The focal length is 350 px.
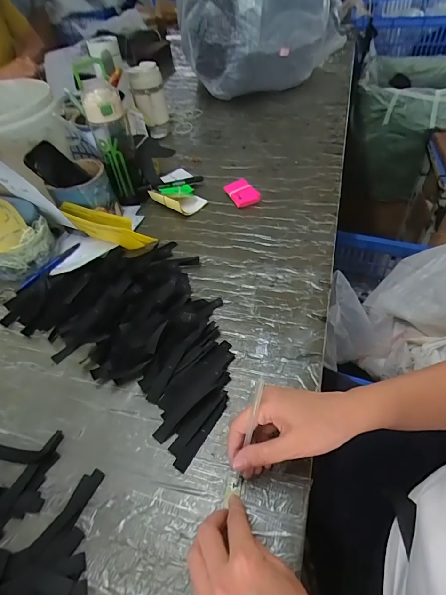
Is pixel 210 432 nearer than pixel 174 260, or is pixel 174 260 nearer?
pixel 210 432

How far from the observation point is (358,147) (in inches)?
54.58

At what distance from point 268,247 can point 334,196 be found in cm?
19.2

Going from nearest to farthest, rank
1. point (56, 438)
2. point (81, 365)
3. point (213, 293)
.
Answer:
point (56, 438)
point (81, 365)
point (213, 293)

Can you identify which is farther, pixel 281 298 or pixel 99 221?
pixel 99 221

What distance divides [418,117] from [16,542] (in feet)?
5.084

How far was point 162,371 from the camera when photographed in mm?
449

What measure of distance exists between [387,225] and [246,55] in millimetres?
1078

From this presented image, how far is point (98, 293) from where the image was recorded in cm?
51.4

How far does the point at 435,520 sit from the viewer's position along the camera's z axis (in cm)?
28.5

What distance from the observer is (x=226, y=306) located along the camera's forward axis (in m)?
0.516

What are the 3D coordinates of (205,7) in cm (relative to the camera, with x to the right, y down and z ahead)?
(-4.1, -67.8, 81.6)

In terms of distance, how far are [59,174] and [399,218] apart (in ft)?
4.847

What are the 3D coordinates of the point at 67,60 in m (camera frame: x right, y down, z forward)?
(-0.371, -0.564, 0.830)

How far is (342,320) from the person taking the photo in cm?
61.3

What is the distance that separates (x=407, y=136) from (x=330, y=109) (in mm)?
527

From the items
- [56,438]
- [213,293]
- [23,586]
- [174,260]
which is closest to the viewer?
[23,586]

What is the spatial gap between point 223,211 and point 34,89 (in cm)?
44.3

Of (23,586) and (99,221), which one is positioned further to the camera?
(99,221)

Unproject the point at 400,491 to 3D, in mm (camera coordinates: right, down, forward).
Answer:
(191, 208, 375)

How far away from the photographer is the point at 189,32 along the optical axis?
2.838ft

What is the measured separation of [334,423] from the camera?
321 mm

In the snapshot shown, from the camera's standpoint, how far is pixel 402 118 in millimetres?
1275
